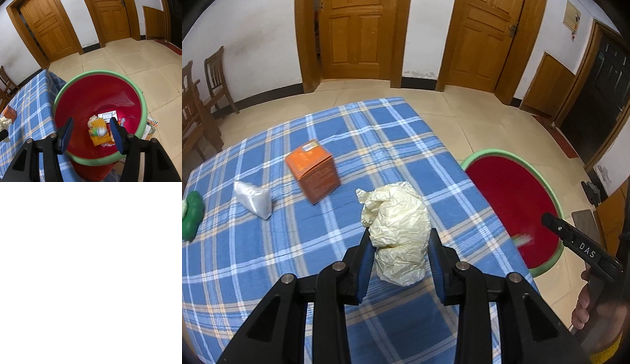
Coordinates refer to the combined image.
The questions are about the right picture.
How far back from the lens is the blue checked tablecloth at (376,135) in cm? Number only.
26.5
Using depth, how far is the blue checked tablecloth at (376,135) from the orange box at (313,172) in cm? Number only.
13.2
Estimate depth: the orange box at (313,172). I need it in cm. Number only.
15.8
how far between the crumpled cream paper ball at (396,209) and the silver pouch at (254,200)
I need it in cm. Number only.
17.7
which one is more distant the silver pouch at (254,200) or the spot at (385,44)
spot at (385,44)
